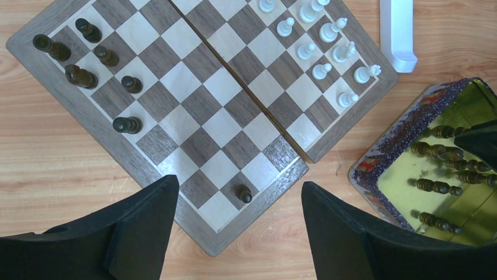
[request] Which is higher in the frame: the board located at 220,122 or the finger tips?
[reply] The board located at 220,122 is higher in the frame.
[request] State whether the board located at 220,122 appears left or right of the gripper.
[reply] Left, I think.
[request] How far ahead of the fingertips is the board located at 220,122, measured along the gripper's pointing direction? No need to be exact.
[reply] Approx. 0.12 meters.
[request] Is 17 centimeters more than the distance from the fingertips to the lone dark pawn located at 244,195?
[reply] yep
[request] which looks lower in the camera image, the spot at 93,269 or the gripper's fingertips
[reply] In the camera image, the spot at 93,269 appears lower than the gripper's fingertips.
